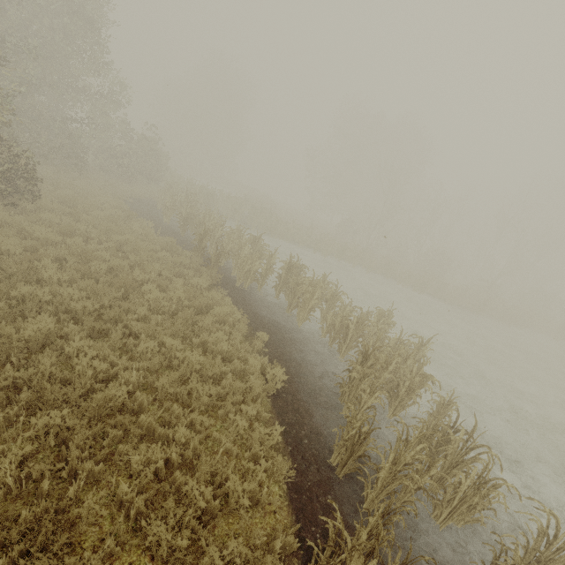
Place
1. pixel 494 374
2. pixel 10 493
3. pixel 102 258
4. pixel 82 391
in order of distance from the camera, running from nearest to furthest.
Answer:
1. pixel 10 493
2. pixel 82 391
3. pixel 102 258
4. pixel 494 374

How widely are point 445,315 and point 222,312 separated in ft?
61.7

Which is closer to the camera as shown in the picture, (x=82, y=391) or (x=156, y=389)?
(x=82, y=391)

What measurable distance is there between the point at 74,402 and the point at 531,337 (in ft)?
106

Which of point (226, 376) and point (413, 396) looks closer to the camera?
point (226, 376)

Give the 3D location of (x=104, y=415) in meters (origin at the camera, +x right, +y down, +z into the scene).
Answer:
(-3.04, 2.27, 4.82)

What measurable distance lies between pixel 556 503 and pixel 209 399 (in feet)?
30.3

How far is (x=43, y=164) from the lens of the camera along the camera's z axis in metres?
17.0

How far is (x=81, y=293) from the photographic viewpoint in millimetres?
7336

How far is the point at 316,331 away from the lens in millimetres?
10977

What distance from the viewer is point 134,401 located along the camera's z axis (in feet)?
17.2

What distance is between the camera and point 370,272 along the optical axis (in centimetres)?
2553

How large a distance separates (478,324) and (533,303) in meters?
16.2

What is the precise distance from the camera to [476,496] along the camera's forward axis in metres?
4.78

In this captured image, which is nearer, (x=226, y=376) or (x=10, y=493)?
(x=10, y=493)

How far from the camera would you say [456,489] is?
4895 mm

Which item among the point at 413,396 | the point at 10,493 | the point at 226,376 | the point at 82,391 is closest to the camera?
the point at 10,493

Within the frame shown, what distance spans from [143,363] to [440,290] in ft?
85.2

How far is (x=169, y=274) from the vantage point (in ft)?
32.9

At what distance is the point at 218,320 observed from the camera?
8586 millimetres

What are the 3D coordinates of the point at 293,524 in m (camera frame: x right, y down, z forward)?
(0.17, 3.80, 4.43)

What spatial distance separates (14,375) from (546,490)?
41.0 feet

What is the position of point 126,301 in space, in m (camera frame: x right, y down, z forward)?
(-4.28, 0.52, 7.76)
